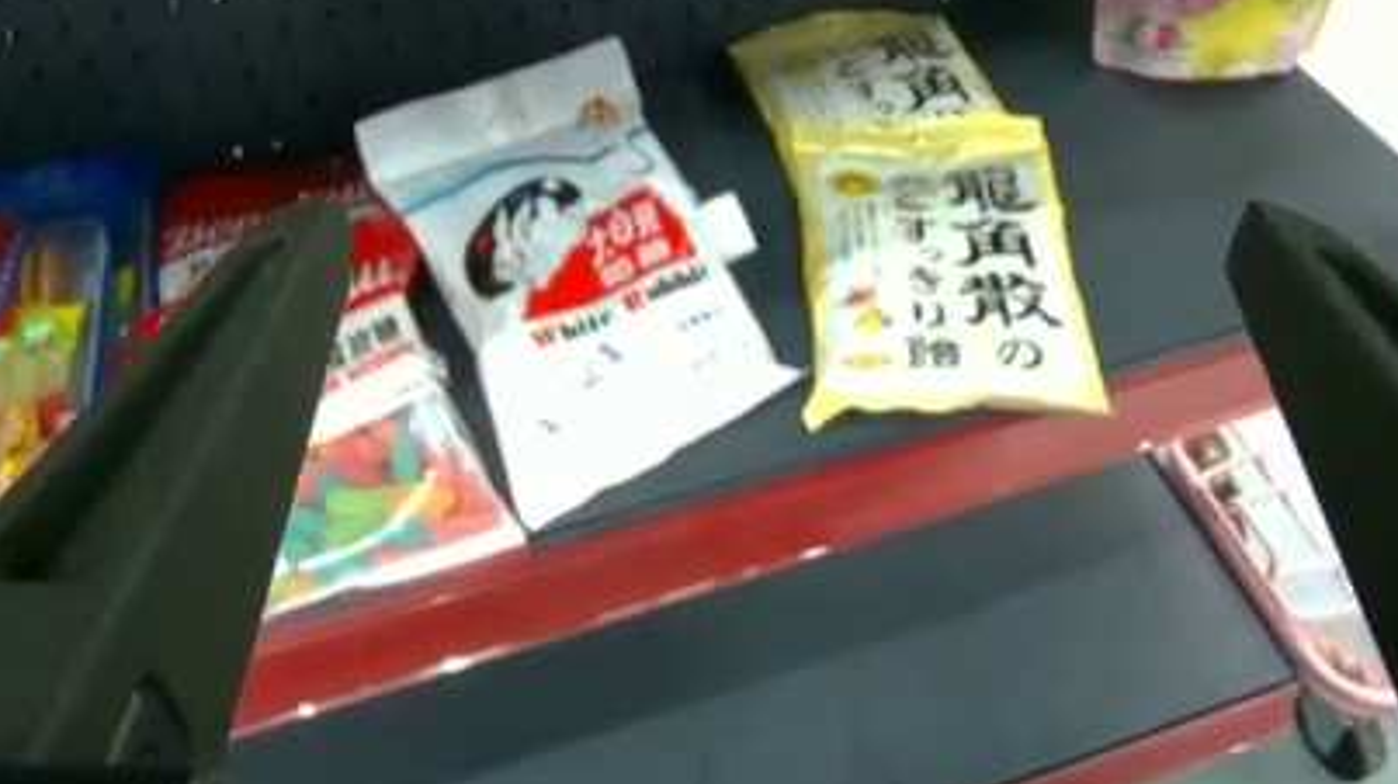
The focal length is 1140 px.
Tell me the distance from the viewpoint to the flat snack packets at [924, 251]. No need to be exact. 0.55 m
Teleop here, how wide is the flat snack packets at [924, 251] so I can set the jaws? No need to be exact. 0.12 m
